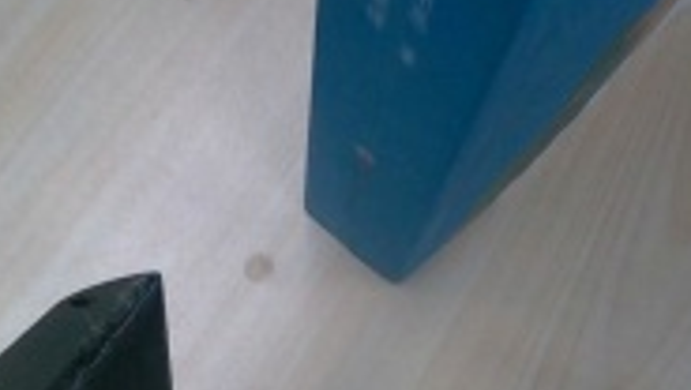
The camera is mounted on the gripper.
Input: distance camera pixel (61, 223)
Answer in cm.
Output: The camera is 17.9 cm from pixel (61, 223).
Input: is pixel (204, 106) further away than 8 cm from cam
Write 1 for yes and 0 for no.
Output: 1
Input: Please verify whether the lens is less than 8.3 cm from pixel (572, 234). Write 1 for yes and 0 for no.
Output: 0
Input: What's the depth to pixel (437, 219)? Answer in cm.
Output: Around 14.9 cm.
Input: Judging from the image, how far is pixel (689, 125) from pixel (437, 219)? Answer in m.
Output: The distance is about 0.093 m.
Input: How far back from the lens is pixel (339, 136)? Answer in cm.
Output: Estimated at 14.4 cm.
